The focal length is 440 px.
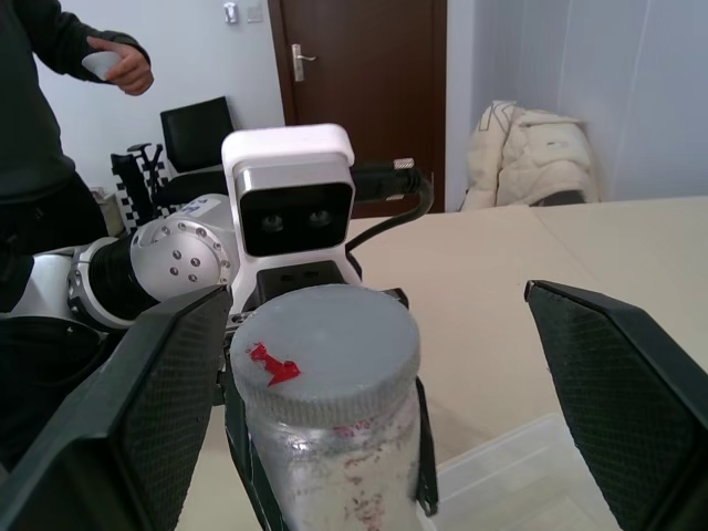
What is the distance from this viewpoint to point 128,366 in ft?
0.209

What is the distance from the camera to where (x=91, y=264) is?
0.880ft

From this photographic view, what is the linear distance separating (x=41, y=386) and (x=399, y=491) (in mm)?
295

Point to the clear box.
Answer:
(519, 469)

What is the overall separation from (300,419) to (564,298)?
0.195 ft

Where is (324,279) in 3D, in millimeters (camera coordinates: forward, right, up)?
(172, -9, -5)

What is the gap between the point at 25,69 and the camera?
2.623 ft

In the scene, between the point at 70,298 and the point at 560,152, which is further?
the point at 560,152

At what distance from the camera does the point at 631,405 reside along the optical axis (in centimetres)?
6.6

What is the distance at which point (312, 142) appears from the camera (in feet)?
0.501

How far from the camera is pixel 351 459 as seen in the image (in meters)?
0.095

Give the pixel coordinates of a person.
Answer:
(43,132)

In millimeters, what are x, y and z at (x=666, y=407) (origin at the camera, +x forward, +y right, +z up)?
(60, 44, -20)

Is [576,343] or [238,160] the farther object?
[238,160]

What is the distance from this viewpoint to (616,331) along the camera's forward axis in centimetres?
7.0

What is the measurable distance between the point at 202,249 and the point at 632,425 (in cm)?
22.3

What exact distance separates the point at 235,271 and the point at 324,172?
0.128 meters

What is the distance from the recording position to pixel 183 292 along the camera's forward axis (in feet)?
0.841

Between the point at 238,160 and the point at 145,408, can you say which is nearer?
the point at 145,408
